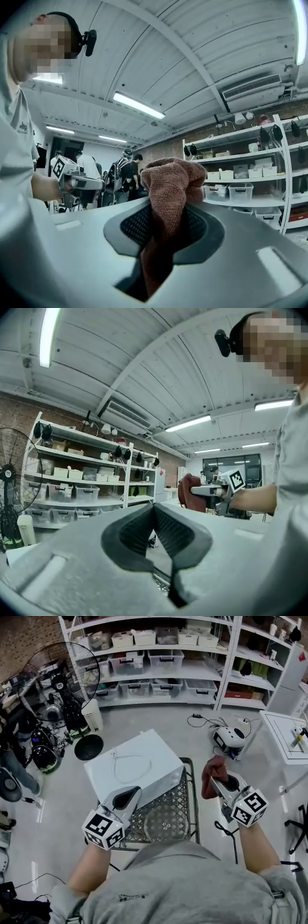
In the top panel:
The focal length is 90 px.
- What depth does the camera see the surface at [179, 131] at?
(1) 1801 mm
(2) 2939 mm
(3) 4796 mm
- (2) 2939 mm
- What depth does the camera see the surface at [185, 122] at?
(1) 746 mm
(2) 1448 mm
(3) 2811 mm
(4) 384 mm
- (3) 2811 mm
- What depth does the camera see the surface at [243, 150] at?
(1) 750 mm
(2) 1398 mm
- (2) 1398 mm
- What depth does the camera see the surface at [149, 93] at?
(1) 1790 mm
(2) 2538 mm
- (1) 1790 mm
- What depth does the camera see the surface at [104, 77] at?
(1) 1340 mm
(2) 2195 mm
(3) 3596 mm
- (1) 1340 mm
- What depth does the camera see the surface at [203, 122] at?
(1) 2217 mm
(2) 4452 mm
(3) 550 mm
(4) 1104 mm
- (1) 2217 mm
